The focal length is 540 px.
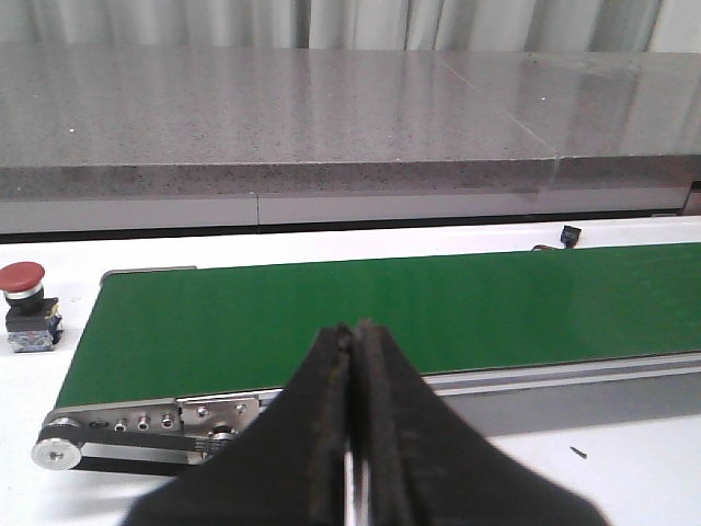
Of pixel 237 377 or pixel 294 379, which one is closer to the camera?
pixel 294 379

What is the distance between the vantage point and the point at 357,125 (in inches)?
29.67

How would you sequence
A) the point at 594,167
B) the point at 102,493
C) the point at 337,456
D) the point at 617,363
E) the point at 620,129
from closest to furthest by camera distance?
the point at 337,456 < the point at 102,493 < the point at 617,363 < the point at 594,167 < the point at 620,129

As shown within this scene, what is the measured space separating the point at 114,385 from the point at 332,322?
0.521 feet

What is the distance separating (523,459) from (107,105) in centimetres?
70.0

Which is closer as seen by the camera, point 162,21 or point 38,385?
point 38,385

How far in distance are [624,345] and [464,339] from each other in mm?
120

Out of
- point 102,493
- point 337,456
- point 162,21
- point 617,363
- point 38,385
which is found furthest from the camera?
point 162,21

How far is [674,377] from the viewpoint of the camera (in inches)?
18.76

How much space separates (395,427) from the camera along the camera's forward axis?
0.249ft

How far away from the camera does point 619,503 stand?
37.3 centimetres

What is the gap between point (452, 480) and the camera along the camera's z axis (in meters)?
0.06

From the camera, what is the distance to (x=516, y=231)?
2.300 ft

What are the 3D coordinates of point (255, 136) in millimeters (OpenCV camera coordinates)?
(-124, -133, 697)

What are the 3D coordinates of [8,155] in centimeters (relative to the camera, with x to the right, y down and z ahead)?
(-38.4, -9.4, 60.6)

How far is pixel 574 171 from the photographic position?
2.250 feet

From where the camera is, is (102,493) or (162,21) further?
(162,21)

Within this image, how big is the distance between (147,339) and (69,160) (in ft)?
1.00

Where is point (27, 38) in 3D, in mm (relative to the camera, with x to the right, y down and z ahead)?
(-669, -413, 1119)

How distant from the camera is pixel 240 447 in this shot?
0.230ft

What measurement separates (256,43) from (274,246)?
0.70m

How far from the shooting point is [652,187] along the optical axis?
730 millimetres

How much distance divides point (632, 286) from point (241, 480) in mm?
490
